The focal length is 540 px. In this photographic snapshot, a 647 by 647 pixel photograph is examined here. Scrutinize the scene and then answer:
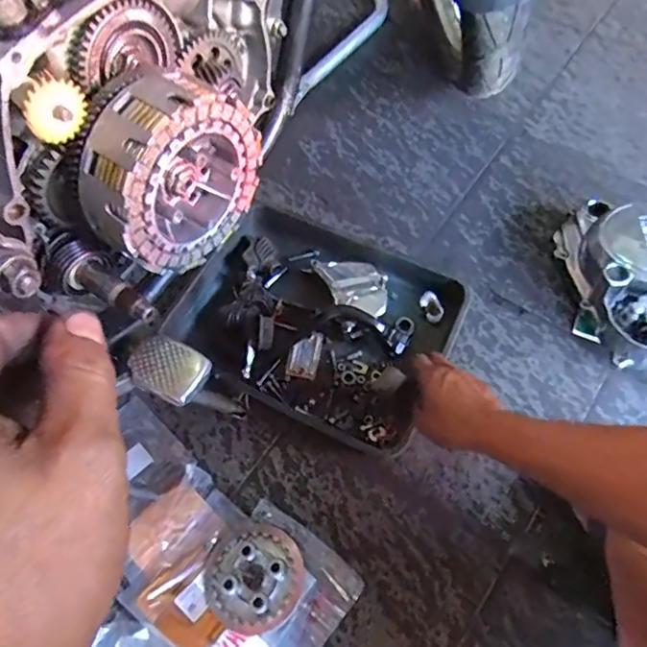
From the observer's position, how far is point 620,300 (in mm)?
665

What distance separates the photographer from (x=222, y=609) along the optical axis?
1.912 ft

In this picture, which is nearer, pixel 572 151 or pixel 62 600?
pixel 62 600

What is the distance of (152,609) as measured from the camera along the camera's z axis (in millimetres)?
572

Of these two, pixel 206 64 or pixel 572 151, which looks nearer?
pixel 206 64

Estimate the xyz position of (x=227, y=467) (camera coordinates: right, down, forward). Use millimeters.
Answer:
(-120, 178, 665)

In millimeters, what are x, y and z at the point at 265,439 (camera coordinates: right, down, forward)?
(-74, 147, 680)

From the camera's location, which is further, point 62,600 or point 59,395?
point 59,395

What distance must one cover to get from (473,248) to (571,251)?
13.2 cm

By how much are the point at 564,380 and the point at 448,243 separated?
257 mm

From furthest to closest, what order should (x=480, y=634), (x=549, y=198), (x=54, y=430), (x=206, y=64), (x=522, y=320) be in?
(x=549, y=198) > (x=522, y=320) > (x=480, y=634) > (x=206, y=64) > (x=54, y=430)

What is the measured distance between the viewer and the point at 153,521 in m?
0.61

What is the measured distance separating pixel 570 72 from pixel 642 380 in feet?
1.87

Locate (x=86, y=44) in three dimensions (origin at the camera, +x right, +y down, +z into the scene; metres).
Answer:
(-0.136, -0.160, 0.307)

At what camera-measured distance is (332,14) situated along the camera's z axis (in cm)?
105.3

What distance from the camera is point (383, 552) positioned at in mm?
614

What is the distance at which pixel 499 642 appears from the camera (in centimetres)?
57.2

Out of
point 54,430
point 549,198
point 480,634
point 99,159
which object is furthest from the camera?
point 549,198

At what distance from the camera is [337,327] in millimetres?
723

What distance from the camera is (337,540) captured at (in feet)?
2.03

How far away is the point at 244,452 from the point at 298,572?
0.510 feet

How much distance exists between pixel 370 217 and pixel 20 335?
685 millimetres

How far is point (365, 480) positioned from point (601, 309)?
14.51 inches
